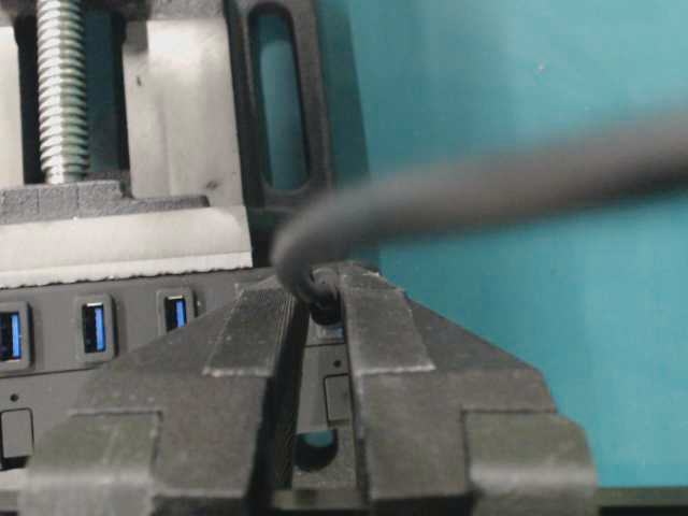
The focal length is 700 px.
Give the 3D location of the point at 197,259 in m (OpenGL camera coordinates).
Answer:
(-0.038, 0.002, -0.189)

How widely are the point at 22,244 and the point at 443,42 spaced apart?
16.9cm

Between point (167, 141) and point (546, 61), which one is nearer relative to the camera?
point (167, 141)

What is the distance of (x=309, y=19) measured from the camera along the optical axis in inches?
9.90

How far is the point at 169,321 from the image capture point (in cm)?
18.5

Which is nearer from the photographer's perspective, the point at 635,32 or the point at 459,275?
the point at 459,275

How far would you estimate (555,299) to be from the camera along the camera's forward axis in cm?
25.7

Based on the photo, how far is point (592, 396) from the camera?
253mm

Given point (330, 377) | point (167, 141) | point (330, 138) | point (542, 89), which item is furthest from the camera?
point (542, 89)

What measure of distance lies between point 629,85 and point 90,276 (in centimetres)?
21.4

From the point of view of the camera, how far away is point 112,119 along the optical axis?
23.0cm

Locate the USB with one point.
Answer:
[323,305]

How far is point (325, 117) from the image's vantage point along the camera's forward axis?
0.25 meters

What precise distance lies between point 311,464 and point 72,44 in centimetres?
14.9

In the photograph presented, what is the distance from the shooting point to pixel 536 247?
0.851 ft

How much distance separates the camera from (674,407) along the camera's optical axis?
0.841ft

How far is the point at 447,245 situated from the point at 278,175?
0.07 meters

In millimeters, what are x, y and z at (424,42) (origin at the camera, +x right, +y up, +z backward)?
(32, 85, -267)
